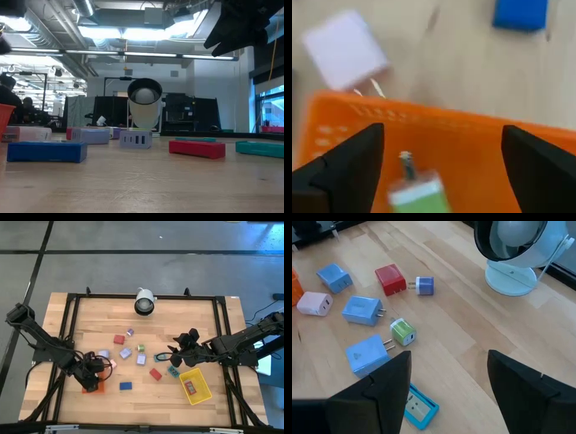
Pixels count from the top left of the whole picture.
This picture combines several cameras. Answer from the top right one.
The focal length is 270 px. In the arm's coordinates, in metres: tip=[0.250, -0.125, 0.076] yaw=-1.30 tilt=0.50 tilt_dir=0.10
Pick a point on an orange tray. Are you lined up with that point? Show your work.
Orange tray: at (479, 169)
Going straight down, the gripper lands at: (421, 133)
Offset right in the picture ≈ 0.042 m
Offset up in the picture ≈ -0.025 m
Picture right, in the arm's axes = (cos(yaw), sin(yaw)) = (cos(-1.30), sin(-1.30)) = (0.267, -0.964)
Picture up, in the arm's axes = (-sin(yaw), cos(yaw)) = (0.964, 0.267)
Move = offset right × picture right + offset up × picture up = 0.042 × (0.267, -0.964) + (-0.025) × (0.964, 0.267) = (-0.013, -0.047) m
New position = tip + move = (0.250, -0.125) + (-0.013, -0.047) = (0.237, -0.172) m
Length of the move = √((-0.013)² + (-0.047)²) = 0.049 m
Lined up (within 0.02 m)? 0.049 ≥ 0.02, so no
